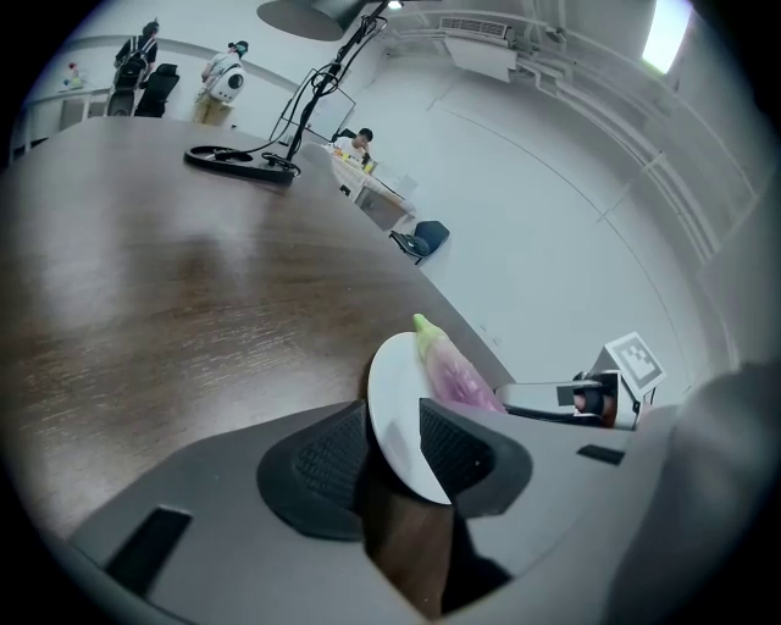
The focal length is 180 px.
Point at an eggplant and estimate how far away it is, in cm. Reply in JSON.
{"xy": [461, 380], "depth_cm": 13.2}
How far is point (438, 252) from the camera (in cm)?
206.3
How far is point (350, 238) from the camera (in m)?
0.28
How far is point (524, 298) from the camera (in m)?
1.69
